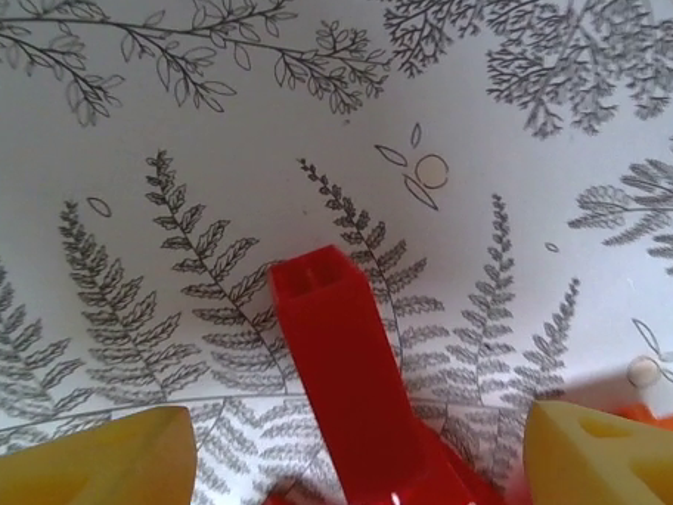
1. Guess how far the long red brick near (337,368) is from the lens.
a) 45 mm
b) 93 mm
b
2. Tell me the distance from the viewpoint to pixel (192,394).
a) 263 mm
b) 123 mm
b
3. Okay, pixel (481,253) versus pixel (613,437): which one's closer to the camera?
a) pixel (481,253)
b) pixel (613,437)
b
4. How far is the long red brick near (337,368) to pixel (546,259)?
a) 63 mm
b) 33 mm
a
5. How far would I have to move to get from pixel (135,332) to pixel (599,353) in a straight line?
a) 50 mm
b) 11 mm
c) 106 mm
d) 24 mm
c
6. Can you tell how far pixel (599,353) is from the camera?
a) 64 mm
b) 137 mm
b
